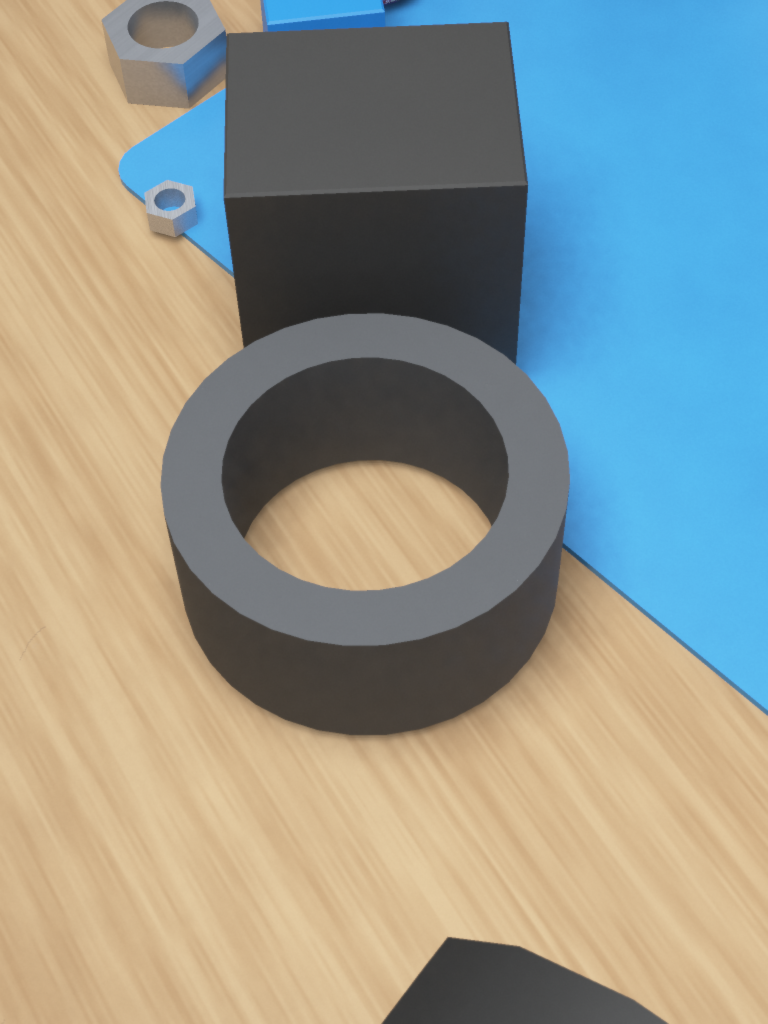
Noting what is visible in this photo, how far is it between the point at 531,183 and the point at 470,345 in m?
0.123

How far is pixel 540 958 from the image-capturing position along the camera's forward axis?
26.5cm

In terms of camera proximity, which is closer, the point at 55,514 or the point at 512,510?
the point at 512,510

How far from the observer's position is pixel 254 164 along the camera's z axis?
1.535 ft

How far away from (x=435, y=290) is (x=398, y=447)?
0.048m

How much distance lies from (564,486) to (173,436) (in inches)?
4.14

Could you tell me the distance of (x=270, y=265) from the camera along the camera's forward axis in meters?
0.484

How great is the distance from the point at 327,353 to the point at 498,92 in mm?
87

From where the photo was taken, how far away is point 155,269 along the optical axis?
567 millimetres

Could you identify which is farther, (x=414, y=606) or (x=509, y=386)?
(x=509, y=386)

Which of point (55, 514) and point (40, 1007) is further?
point (55, 514)

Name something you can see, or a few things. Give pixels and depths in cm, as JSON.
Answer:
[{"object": "nut", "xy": [167, 199], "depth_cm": 57.6}]

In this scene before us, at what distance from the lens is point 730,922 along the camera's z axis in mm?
437

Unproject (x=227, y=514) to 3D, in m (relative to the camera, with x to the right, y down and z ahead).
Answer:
(-0.041, 0.001, 0.450)

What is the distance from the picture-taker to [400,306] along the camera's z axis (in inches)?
19.71

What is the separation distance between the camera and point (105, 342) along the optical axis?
550mm

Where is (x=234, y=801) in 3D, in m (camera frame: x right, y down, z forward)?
(-0.040, 0.077, 0.459)

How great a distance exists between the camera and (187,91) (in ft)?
1.980
